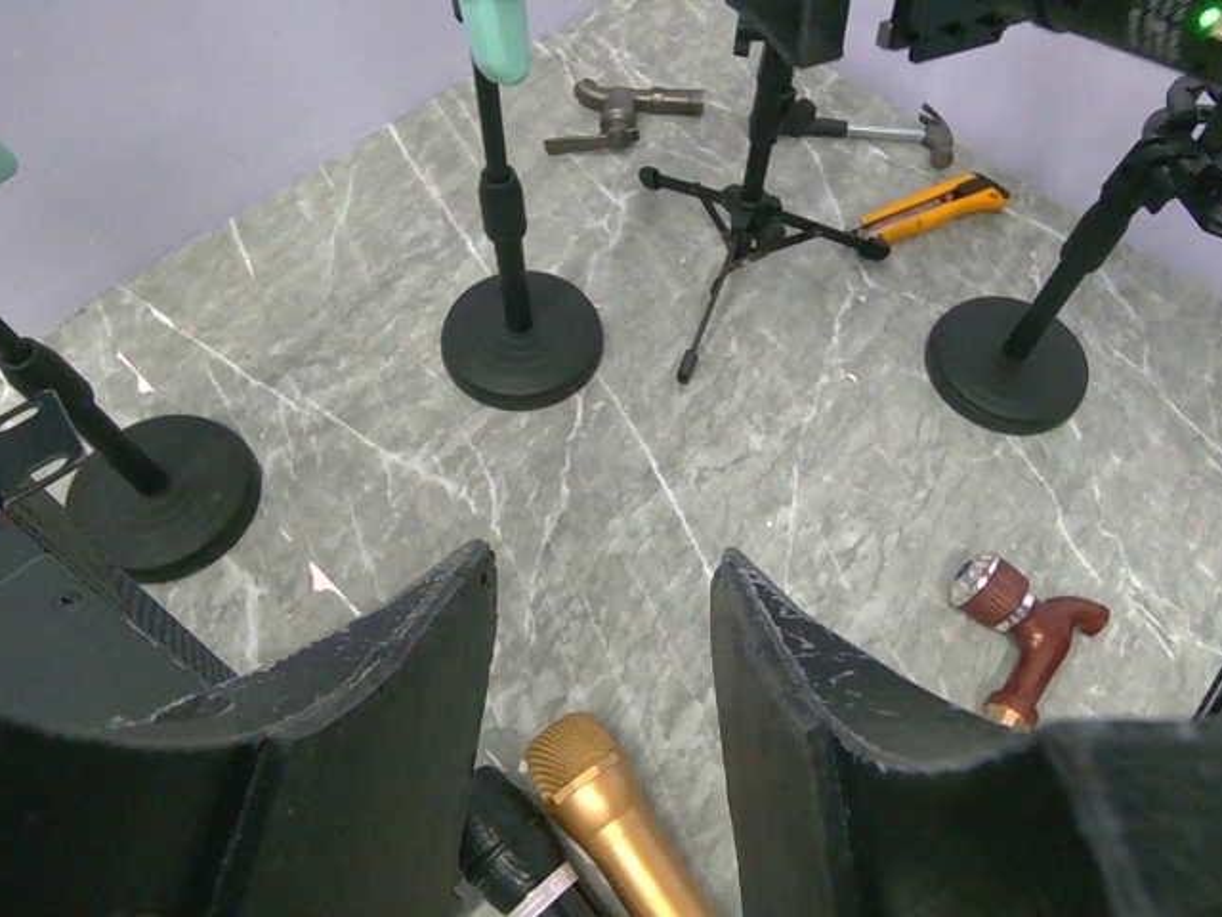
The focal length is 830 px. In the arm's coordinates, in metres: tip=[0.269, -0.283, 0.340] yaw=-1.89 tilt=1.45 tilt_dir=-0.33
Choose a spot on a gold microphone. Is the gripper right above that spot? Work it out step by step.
Gold microphone: pixel (587, 782)
Going straight down, the gripper lands at: (599, 817)
Gap right in the picture ≈ -0.007 m
Gap up in the picture ≈ 0.015 m
Picture right, in the arm's axes = (cos(yaw), sin(yaw)) = (cos(-1.89), sin(-1.89)) = (-0.314, -0.949)
Picture up, in the arm's axes = (-sin(yaw), cos(yaw)) = (0.949, -0.314)
Move = gap right × picture right + gap up × picture up = -0.007 × (-0.314, -0.949) + 0.015 × (0.949, -0.314) = (0.016, 0.002) m
New position = tip + move = (0.269, -0.283) + (0.016, 0.002) = (0.285, -0.281) m
Length of the move = √(0.016² + 0.002²) = 0.016 m
Lined up (within 0.02 m)? 0.016 < 0.02, so yes
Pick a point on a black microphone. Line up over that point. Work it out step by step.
Black microphone: pixel (512, 854)
Going straight down, the gripper lands at: (599, 817)
Gap right in the picture ≈ -0.040 m
Gap up in the picture ≈ -0.017 m
Picture right, in the arm's axes = (cos(yaw), sin(yaw)) = (cos(-1.89), sin(-1.89)) = (-0.314, -0.949)
Picture up, in the arm's axes = (-sin(yaw), cos(yaw)) = (0.949, -0.314)
Move = gap right × picture right + gap up × picture up = -0.040 × (-0.314, -0.949) + (-0.017) × (0.949, -0.314) = (-0.004, 0.043) m
New position = tip + move = (0.269, -0.283) + (-0.004, 0.043) = (0.265, -0.240) m
Length of the move = √((-0.004)² + 0.043²) = 0.043 m
Lined up before the move (within 0.02 m)? 0.043 ≥ 0.02, so no
